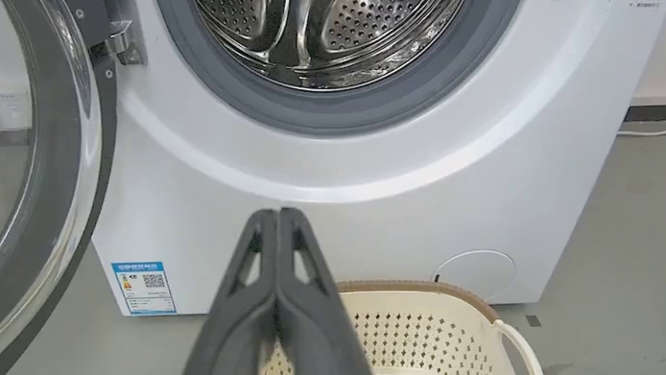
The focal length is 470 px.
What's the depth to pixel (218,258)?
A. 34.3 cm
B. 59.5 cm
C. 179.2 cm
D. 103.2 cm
B
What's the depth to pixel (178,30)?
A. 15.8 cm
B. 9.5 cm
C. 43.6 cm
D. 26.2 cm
C
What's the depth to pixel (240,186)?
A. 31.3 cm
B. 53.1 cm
B
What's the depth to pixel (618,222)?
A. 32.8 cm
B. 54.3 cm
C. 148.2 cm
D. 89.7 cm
D
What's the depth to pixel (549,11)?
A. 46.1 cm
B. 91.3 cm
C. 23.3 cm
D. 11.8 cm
A
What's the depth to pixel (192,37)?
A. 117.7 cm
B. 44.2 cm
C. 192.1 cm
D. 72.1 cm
B
